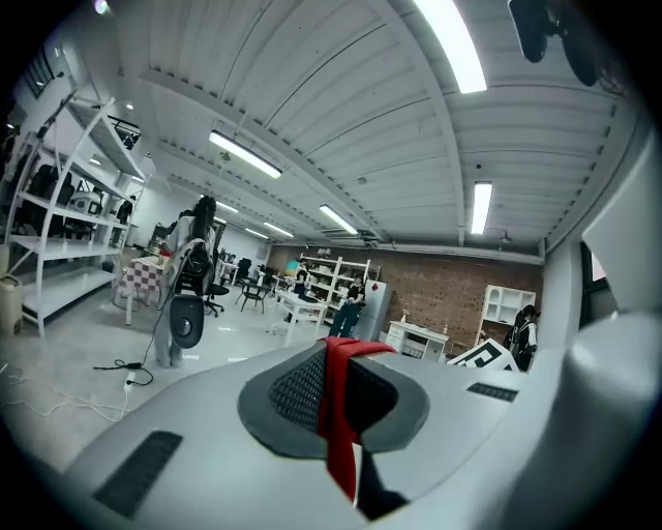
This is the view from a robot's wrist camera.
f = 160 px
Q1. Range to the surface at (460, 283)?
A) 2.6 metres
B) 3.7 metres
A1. A

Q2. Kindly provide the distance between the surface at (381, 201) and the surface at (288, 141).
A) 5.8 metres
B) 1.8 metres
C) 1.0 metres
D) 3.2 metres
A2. B

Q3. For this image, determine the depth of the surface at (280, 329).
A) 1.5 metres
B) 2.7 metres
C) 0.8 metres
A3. B

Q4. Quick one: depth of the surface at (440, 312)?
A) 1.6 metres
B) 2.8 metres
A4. B

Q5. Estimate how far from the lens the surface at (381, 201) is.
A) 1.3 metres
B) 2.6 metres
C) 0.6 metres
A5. B

